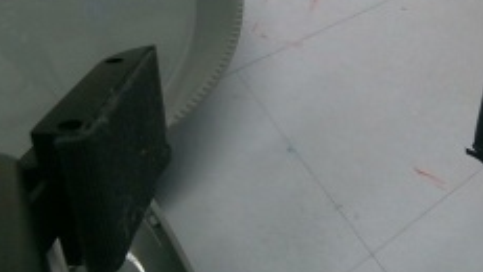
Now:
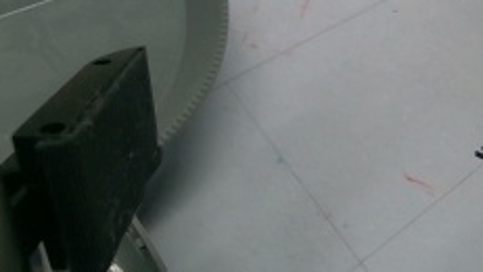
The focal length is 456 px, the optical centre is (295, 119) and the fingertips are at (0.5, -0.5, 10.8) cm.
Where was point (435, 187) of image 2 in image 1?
[446, 181]
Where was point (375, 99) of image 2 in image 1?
[384, 93]
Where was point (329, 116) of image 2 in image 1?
[339, 107]
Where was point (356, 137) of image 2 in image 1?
[366, 129]
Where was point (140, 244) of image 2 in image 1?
[154, 222]
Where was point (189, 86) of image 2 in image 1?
[200, 73]
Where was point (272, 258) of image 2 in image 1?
[283, 247]
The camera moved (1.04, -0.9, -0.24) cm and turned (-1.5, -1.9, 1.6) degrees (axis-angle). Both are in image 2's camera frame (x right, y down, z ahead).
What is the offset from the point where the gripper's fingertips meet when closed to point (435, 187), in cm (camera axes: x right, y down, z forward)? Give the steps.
In image 1: (446, 181)
Lens distortion: small
Corrected for the turn = (446, 181) rotated by (1.5, 1.9, -1.6) degrees = (464, 165)
Parallax in x = 464 - 435 = 29 px
Pixels from centre = 464 - 295 = 169 px
Depth = (focal length * move right - pixels from centre * move ahead) / parallax = (456 * 1.04 - 169 * (-0.24)) / 29 = (474.24 - (-40.56)) / 29 = 514.8 / 29 = 17.8 cm
Right of the camera = (x - centre x) * depth / focal length = (435 - 295) * 17.8 / 456 = 5.5 cm
Down from the camera = (y - centre y) * depth / focal length = (187 - 119) * 17.8 / 456 = 2.7 cm
From the fingertips = (right, down, depth) - fingertips = (5.5, 2.7, 17.8) - (0.5, -0.5, 10.8) = (5.0, 3.2, 7.0) cm
If I closed now, would that point be between the fingertips? no
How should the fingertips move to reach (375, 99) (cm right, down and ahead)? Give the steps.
In image 1: (384, 93)
Lens distortion: small
Corrected for the turn = (384, 93) rotated by (1.5, 1.9, -1.6) degrees = (399, 78)
Parallax in x = 399 - 375 = 24 px
Pixels from centre = 399 - 295 = 104 px
Depth = (focal length * move right - pixels from centre * move ahead) / parallax = (456 * 1.04 - 104 * (-0.24)) / 24 = (474.24 - (-24.96)) / 24 = 499.2 / 24 = 20.8 cm
Right of the camera = (x - centre x) * depth / focal length = (375 - 295) * 20.8 / 456 = 3.6 cm
Down from the camera = (y - centre y) * depth / focal length = (99 - 119) * 20.8 / 456 = -0.9 cm
From the fingertips = (right, down, depth) - fingertips = (3.6, -0.9, 20.8) - (0.5, -0.5, 10.8) = (3.1, -0.4, 10.0) cm
If I closed now, would that point be between the fingertips? no
